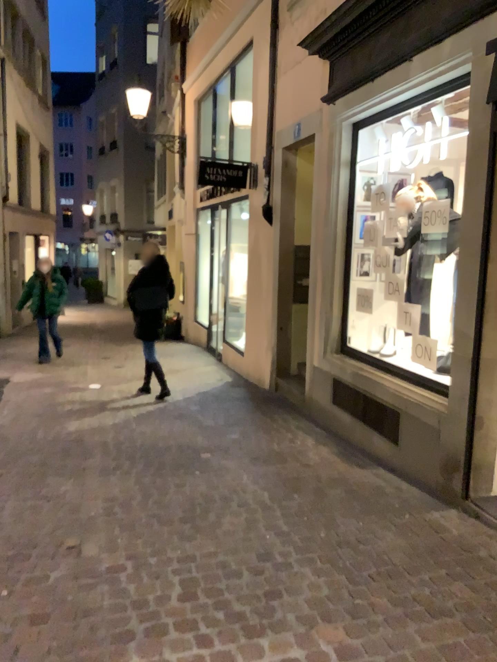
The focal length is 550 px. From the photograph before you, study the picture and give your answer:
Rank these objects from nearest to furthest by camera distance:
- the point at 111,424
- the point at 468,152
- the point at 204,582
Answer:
the point at 204,582 → the point at 468,152 → the point at 111,424

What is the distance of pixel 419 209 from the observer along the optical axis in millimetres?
4094

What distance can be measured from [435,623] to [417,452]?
1.55 m

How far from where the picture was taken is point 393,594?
2350 mm

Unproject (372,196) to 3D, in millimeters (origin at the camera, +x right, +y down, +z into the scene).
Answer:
(1009, -1025, 4461)

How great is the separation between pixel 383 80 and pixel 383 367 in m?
2.13

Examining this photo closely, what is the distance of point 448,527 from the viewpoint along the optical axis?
9.73 feet

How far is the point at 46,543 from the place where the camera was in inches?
110

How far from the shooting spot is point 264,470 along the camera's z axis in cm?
386

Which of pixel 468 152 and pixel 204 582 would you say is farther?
pixel 468 152

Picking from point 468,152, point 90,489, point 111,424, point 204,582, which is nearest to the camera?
point 204,582

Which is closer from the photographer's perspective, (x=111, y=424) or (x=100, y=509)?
(x=100, y=509)

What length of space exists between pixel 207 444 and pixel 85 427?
1195 mm

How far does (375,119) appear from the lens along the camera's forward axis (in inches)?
170

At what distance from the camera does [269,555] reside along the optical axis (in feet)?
8.79

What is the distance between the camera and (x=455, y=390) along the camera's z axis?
3.22 meters

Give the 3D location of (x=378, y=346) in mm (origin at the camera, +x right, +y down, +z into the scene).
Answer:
(1114, 195, 4730)

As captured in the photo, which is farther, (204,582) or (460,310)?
(460,310)

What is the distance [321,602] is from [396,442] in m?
1.78

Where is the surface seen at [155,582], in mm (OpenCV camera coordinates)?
(-411, 1153, 2471)

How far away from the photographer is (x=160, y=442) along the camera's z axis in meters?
4.50

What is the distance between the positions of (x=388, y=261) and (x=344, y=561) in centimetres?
257

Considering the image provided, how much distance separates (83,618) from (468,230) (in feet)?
8.74
